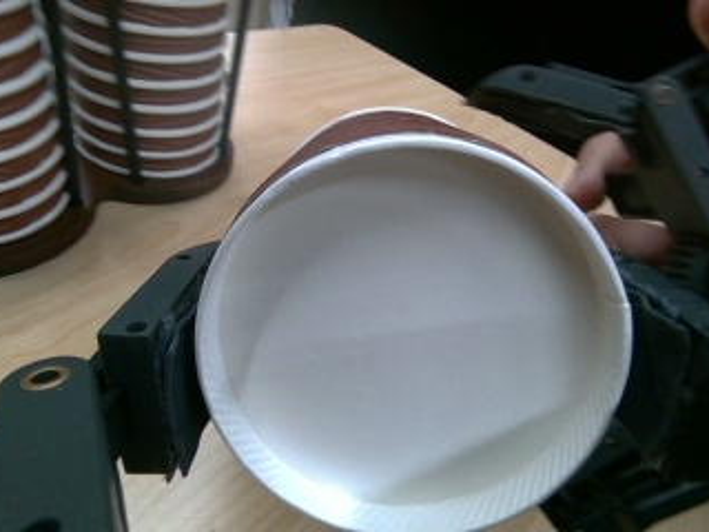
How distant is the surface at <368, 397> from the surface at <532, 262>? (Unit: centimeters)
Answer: 4 cm
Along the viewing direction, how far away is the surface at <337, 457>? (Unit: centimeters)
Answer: 9 cm
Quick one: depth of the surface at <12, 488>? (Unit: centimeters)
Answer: 5 cm
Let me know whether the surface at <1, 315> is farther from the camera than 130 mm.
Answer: yes
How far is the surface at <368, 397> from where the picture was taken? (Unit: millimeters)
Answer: 86 mm
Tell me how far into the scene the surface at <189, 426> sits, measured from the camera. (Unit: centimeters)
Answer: 9 cm
